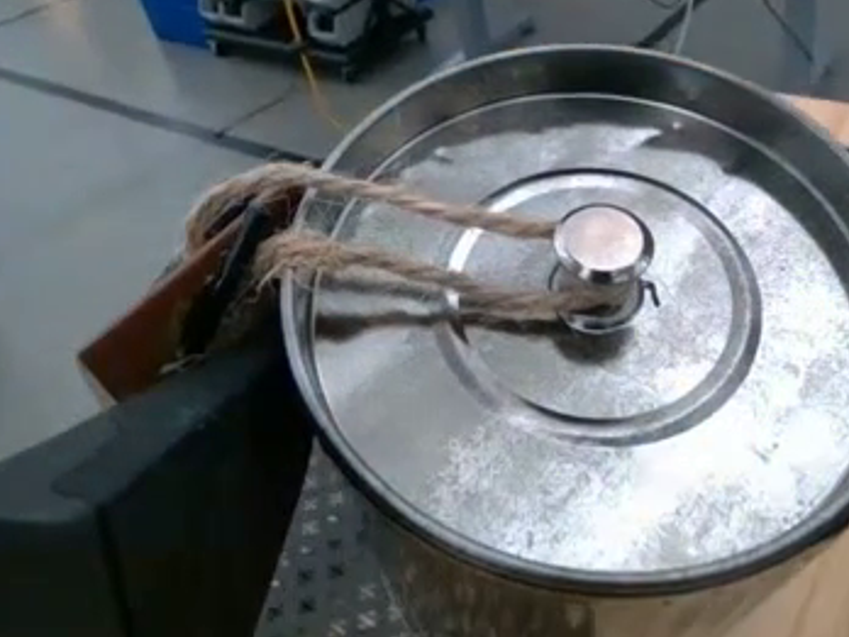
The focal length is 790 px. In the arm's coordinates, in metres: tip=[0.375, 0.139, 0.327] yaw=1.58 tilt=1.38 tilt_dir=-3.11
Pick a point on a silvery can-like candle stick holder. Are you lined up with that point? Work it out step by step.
Silvery can-like candle stick holder: pixel (589, 355)
Where the gripper would land if lowered vertically: (596, 352)
Offset right in the image: about -0.001 m
Offset up in the image: about -0.013 m
Image right, in the arm's axes = (cos(yaw), sin(yaw)) = (cos(1.58), sin(1.58)) = (-0.009, 1.000)
Image up, in the arm's axes = (-sin(yaw), cos(yaw)) = (-1.000, -0.009)
Move = offset right * image right + offset up * image up = -0.001 * (-0.009, 1.000) + (-0.013) * (-1.000, -0.009) = (0.013, -0.001) m
Goal = tip + move = (0.375, 0.139) + (0.013, -0.001) = (0.388, 0.138) m
Distance to move = sqrt(0.013^2 + (-0.001)^2) = 0.013 m
Lined up (within 0.02 m)? 0.013 < 0.02, so yes
